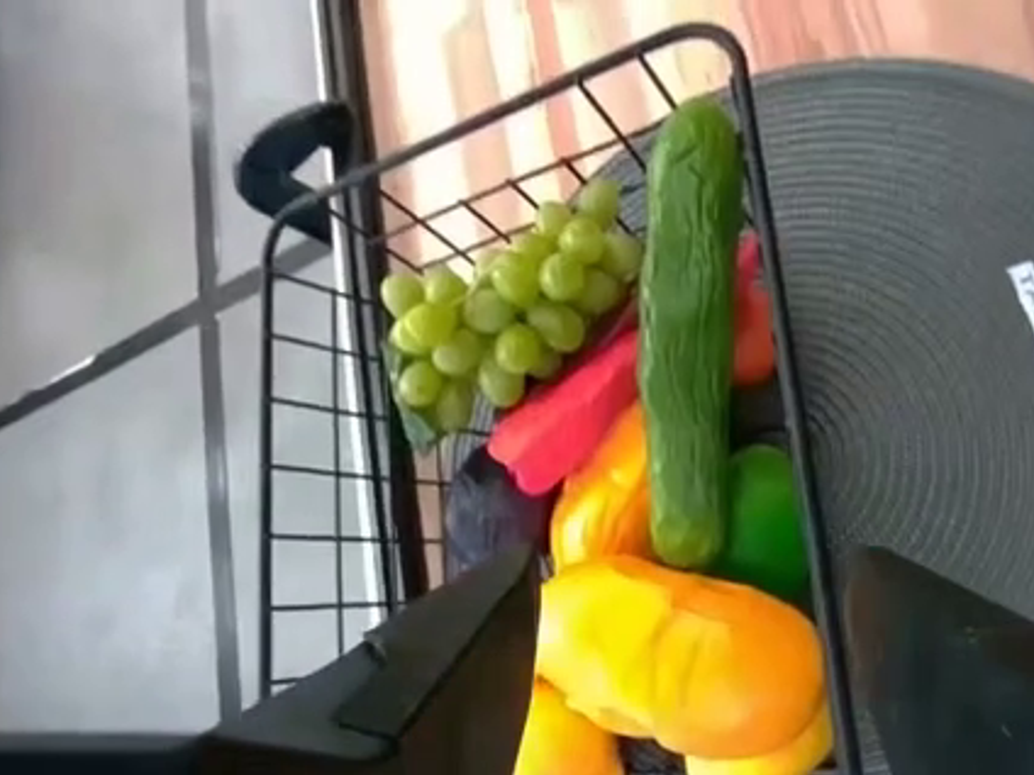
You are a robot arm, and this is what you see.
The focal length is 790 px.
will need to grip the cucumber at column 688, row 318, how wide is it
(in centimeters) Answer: 3.2
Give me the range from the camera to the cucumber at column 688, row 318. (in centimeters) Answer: 27.2
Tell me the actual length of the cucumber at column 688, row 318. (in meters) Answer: 0.164
